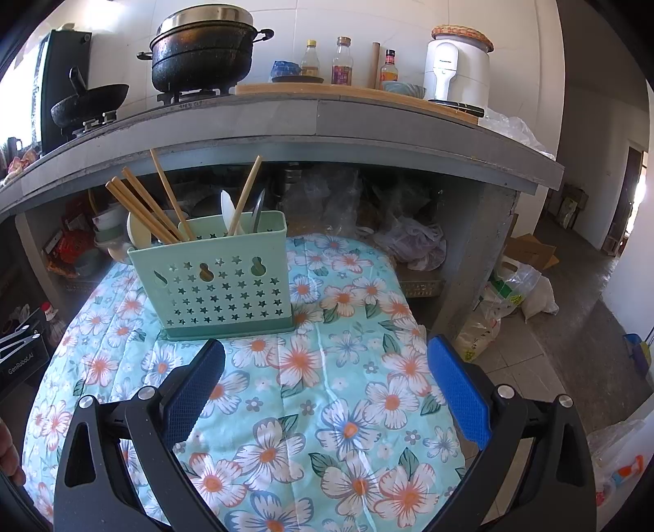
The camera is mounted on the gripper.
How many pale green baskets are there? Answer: One
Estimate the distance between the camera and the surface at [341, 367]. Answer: About 27.6 centimeters
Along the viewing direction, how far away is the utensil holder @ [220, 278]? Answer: About 25.7 centimeters
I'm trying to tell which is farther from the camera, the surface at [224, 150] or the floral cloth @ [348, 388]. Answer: The surface at [224, 150]
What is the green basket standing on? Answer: A floral cloth
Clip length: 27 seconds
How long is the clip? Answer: 27 seconds
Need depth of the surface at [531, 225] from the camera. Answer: About 107.0 centimeters
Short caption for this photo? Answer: Robot gripper in a kitchen
